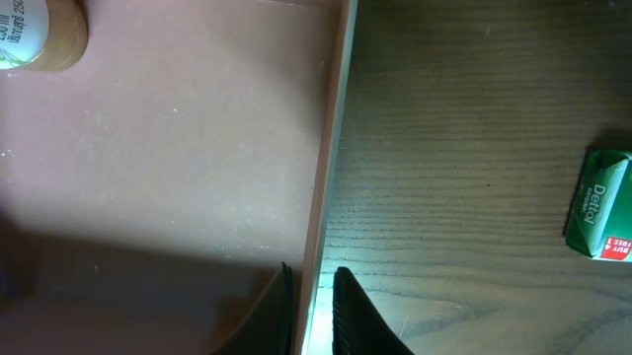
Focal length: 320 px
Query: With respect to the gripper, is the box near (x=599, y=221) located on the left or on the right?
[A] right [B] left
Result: [A]
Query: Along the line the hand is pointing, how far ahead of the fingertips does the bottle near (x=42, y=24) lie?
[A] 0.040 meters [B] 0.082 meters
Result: [B]
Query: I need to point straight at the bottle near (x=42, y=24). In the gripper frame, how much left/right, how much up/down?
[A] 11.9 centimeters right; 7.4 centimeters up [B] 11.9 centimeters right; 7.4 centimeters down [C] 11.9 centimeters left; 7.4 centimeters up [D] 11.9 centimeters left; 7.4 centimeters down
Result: [C]
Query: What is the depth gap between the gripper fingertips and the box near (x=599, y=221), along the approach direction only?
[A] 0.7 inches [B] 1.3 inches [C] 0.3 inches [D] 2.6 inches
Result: [D]
